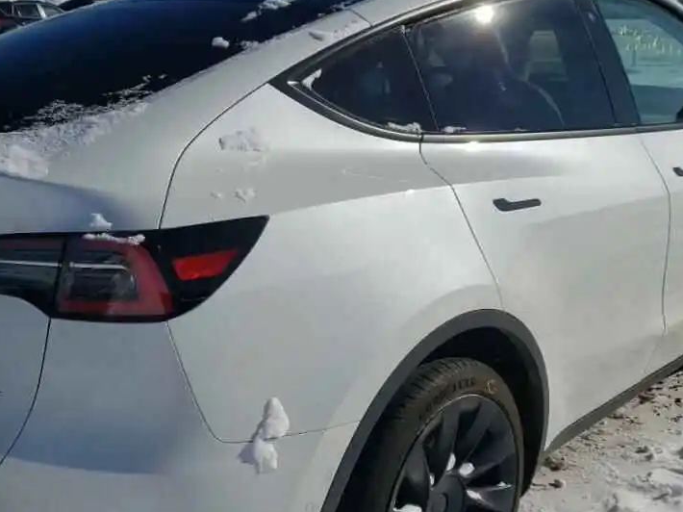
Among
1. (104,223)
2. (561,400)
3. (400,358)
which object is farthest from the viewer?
(561,400)

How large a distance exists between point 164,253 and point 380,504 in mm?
788

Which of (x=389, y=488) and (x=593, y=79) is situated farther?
(x=593, y=79)

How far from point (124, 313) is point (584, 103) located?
1852mm

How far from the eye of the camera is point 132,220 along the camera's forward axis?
1814 mm

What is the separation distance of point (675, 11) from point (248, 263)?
102 inches

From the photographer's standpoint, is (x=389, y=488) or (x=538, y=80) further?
(x=538, y=80)

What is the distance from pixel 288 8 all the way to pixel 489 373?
112cm

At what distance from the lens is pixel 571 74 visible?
311cm

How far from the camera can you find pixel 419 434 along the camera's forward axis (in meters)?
2.26

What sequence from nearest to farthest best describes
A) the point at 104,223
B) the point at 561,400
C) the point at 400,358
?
1. the point at 104,223
2. the point at 400,358
3. the point at 561,400

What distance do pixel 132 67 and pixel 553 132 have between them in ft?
4.16

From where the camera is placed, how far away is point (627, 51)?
11.4 ft

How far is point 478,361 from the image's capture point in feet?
8.34

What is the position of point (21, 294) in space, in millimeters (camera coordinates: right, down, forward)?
(-620, 75, 1828)

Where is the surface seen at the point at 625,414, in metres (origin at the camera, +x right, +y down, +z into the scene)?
(1.15, 0.64, 3.93)

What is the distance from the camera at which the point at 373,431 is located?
85.6 inches

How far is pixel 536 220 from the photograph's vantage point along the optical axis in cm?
260

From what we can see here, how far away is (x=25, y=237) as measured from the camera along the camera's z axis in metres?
1.83

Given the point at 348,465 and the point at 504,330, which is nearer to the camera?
the point at 348,465

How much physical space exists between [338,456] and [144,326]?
1.75 feet

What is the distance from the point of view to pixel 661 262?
3.19m

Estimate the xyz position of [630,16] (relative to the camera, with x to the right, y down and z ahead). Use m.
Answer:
(1.05, -0.87, 3.53)
